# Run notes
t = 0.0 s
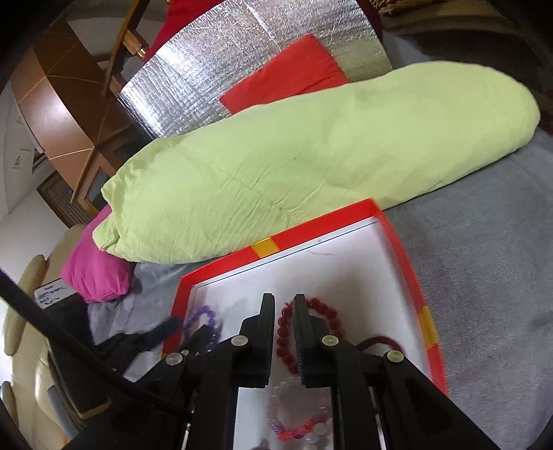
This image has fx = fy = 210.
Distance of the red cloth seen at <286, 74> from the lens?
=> 0.518 m, roughly.
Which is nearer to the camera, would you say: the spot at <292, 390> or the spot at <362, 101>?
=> Pretty sure it's the spot at <292, 390>.
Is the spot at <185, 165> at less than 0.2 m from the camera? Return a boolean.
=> false
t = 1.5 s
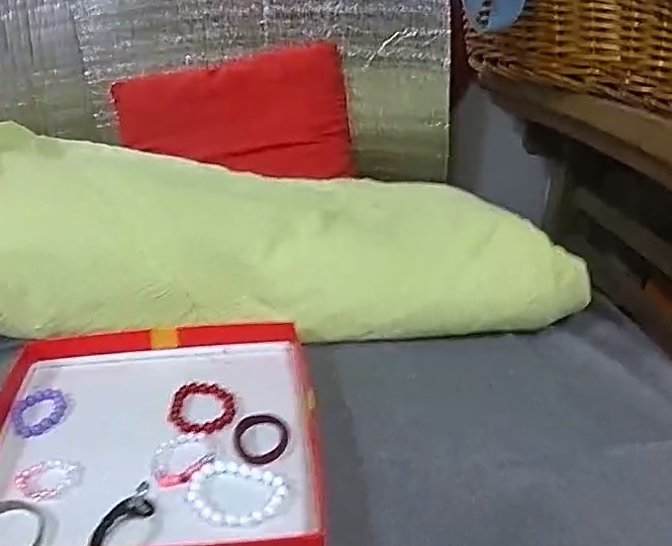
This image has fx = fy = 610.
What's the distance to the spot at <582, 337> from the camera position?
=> About 0.630 m.
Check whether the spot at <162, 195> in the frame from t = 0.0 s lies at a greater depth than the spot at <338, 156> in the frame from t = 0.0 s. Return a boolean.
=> true
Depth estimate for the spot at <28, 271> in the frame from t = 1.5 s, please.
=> Somewhere near 0.556 m.
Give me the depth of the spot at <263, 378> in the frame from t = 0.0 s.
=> Around 0.064 m.
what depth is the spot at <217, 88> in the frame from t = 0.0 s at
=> It's 0.609 m away.
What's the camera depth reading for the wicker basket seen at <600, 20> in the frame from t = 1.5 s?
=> 0.694 m from the camera.
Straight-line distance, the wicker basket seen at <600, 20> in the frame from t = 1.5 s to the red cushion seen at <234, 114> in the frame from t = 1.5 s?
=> 0.631 m or so.
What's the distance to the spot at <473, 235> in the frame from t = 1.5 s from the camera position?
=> The camera is 0.624 m from the spot at <473, 235> in the frame from t = 1.5 s.
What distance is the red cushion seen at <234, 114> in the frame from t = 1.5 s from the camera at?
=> Estimated at 1.053 m.
